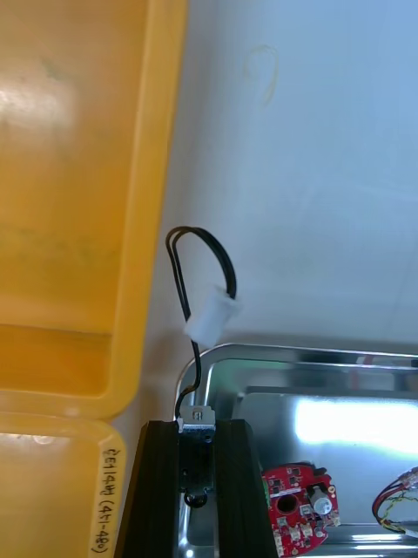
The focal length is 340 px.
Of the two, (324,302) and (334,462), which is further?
(334,462)

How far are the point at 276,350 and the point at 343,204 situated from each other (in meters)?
0.113

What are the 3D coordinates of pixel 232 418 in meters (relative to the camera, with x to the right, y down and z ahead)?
(0.026, 0.122, 0.283)

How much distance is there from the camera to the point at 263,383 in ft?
0.905

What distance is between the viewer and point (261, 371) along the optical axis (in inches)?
10.74

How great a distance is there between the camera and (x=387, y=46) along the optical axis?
21.5cm

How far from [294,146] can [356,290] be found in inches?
4.64

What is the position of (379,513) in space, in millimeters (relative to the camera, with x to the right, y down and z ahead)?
(175, 238, 331)

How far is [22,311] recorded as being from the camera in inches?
9.47

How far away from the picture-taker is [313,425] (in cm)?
29.3

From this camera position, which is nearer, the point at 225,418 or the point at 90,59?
the point at 90,59

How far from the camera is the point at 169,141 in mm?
160

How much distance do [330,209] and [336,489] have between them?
26.2 cm

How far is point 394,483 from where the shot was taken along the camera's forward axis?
32.1 cm

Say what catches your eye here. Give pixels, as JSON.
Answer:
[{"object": "black cable", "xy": [212, 316]}]

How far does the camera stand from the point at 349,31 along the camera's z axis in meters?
0.211

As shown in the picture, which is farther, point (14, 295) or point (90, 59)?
point (14, 295)

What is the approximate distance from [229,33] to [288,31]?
0.037 m
